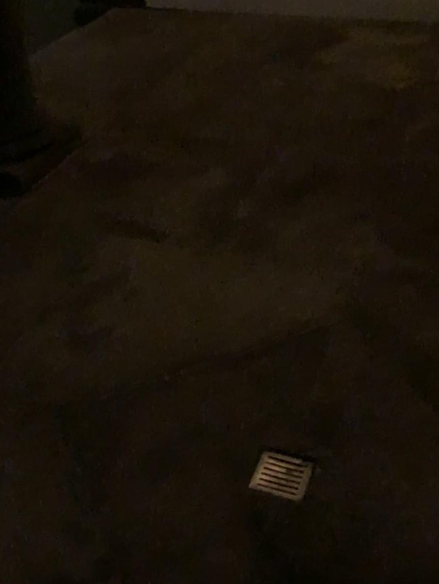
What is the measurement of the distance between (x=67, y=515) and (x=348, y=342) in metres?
1.04

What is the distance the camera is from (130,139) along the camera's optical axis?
3859mm

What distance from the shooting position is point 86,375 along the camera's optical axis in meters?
2.38

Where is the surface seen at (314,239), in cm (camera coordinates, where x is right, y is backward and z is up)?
(37, -302, 20)

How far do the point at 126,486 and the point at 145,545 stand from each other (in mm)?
195

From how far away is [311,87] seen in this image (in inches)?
172

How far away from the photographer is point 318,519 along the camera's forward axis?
1.91 meters

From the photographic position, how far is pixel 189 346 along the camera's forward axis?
2487 mm

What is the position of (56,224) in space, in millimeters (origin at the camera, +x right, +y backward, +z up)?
(-666, -3173, 277)

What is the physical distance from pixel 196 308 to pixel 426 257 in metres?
0.89

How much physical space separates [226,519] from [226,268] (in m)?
1.14

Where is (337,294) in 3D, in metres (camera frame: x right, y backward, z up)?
(0.41, -2.71, -0.01)

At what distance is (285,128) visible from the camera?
12.8 ft

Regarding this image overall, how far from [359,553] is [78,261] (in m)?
1.57

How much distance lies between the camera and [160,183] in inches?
136

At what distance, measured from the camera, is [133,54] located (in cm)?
497

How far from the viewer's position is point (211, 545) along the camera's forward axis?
1849 millimetres

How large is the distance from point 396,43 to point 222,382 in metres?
3.44
